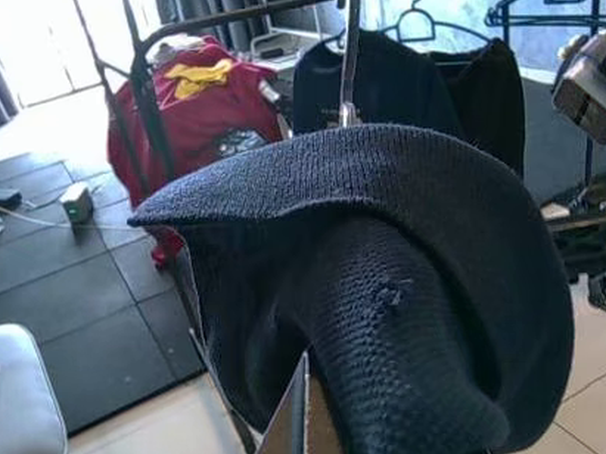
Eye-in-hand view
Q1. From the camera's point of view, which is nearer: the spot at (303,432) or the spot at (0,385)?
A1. The spot at (303,432)

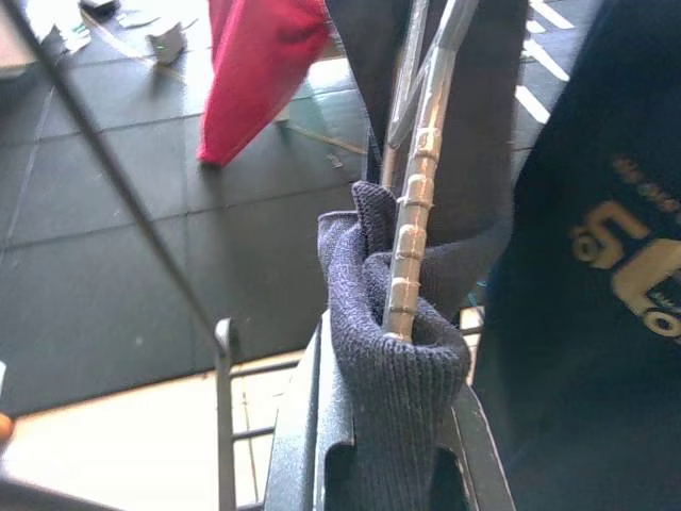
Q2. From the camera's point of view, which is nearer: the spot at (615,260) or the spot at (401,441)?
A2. The spot at (401,441)

